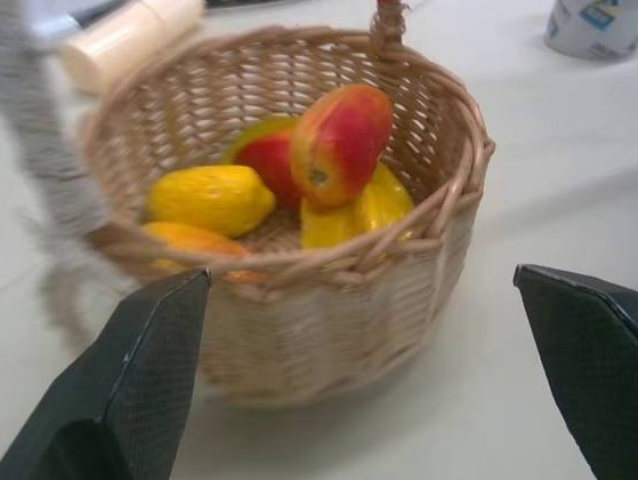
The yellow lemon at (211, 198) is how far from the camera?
About 25.6cm
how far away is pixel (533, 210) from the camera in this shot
About 29.7cm
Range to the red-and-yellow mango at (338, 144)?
About 21.9cm
